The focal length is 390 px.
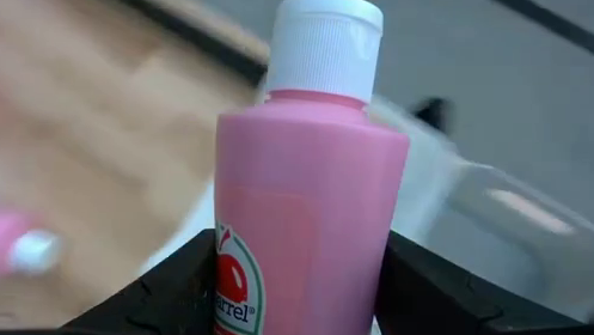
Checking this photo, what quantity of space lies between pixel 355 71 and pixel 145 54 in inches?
13.40

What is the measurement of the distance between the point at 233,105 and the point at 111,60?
127mm

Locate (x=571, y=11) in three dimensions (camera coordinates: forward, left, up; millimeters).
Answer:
(1337, -867, 492)

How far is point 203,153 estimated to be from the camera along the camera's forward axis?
0.364 meters

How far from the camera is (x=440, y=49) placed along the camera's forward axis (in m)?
1.222

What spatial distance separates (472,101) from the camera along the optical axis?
119.5cm

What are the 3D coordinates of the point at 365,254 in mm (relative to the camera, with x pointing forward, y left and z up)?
(86, -15, -19)

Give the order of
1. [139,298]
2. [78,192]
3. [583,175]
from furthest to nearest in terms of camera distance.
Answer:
[583,175], [78,192], [139,298]

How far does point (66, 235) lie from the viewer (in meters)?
0.325

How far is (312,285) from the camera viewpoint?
8.2cm

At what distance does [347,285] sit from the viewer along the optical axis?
8.5 centimetres

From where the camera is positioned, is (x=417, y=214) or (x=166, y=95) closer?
(x=417, y=214)

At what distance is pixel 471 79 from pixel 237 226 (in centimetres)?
127.5

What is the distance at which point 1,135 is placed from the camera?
0.335 metres

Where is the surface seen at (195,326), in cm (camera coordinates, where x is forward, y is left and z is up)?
(7.5, 2.0, -3.1)

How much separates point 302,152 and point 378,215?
0.076ft

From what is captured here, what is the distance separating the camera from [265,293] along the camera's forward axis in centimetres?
8.2

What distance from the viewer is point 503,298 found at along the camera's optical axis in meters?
0.069

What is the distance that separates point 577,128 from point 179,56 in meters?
1.267

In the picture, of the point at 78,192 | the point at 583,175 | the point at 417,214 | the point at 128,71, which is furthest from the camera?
the point at 583,175

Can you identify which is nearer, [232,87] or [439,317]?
[439,317]

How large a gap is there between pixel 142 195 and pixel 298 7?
11.77 inches
